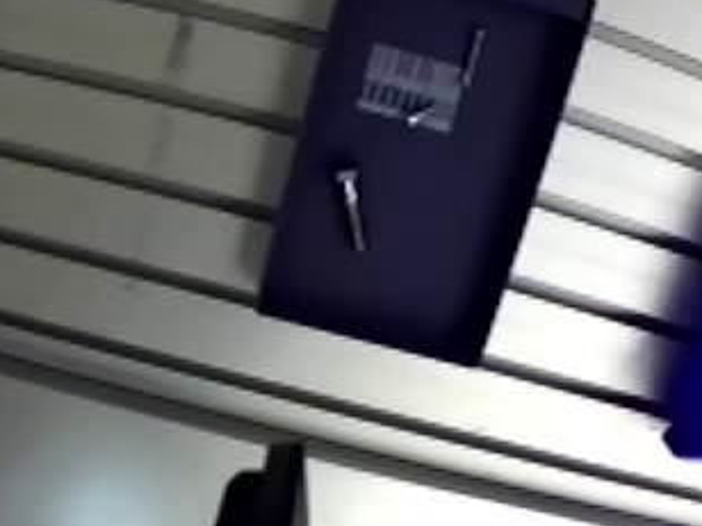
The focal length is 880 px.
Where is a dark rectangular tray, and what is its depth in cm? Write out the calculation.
Location: (434, 3)
Opposite edges: (305, 117), (536, 183)
Apparent size = √((536 - 305)² + (183 - 117)²) = 240 px
Actual size ≈ 12.6 cm
Distance = focal length × actual size / apparent size = 880 × 12.6 / 240 = 46.2 cm
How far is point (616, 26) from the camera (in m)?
0.435
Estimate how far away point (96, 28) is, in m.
0.432
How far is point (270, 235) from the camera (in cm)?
44.9
